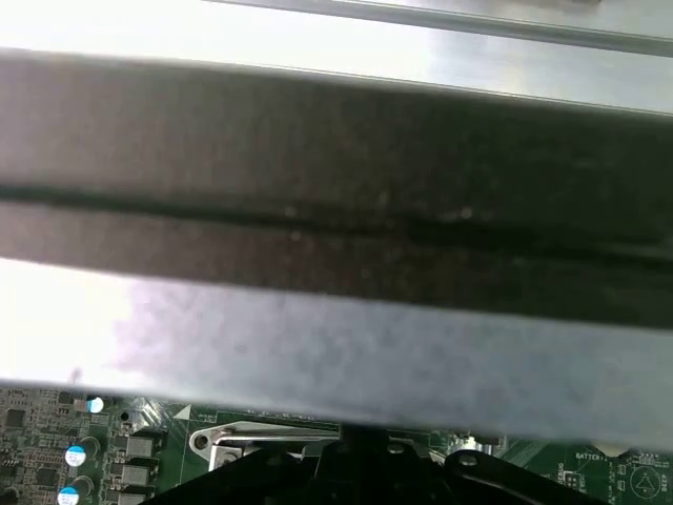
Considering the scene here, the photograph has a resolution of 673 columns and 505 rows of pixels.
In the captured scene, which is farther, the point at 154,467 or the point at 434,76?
the point at 434,76

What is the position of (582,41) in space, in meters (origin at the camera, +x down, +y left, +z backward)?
(-0.109, -0.125, -0.209)

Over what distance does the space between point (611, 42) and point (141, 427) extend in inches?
11.14

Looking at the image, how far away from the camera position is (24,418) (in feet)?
0.539

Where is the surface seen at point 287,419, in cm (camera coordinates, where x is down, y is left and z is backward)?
(6.5, 1.9, -16.6)

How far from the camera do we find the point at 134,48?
0.205m

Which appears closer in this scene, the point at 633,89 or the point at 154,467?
the point at 154,467

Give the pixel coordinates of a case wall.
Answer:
[337,210]

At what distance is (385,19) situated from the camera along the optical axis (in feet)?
0.686

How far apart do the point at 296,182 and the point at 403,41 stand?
18.8 cm

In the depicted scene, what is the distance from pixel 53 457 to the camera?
0.163 m

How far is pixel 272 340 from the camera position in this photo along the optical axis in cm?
5.2

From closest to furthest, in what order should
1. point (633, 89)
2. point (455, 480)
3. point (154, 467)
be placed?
point (455, 480)
point (154, 467)
point (633, 89)

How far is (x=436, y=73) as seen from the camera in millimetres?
206

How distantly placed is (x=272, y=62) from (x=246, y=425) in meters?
0.168

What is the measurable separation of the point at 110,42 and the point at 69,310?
0.674 ft

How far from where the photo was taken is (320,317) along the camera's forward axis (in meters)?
0.052

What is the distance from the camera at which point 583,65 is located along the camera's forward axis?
207mm
